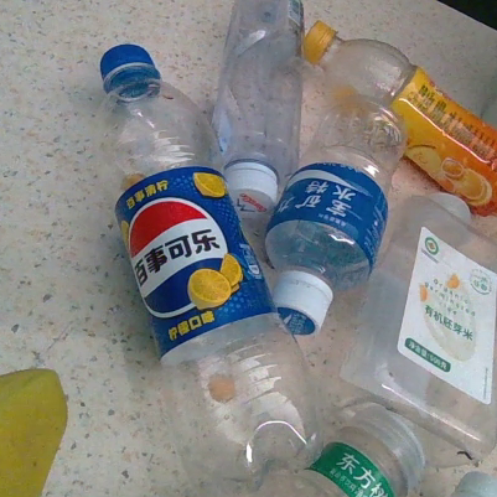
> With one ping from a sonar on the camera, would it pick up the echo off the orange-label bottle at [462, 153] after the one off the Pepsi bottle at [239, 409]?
Yes
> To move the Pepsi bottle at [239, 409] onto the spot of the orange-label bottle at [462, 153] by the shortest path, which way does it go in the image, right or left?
Right
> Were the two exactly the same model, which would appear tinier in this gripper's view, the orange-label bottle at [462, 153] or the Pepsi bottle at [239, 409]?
The orange-label bottle
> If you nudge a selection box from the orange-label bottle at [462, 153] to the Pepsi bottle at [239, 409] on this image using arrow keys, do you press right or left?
Left
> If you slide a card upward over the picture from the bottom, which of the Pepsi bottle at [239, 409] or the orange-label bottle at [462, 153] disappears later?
The orange-label bottle
